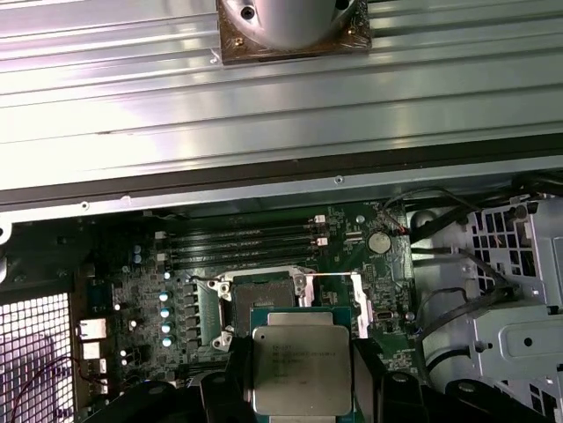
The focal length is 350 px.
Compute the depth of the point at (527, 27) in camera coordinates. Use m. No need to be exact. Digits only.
0.37
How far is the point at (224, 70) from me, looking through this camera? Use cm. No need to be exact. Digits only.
37
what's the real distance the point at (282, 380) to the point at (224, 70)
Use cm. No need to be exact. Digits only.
32
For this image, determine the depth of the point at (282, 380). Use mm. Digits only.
151
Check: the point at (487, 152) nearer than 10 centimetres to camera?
no
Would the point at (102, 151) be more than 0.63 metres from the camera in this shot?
no
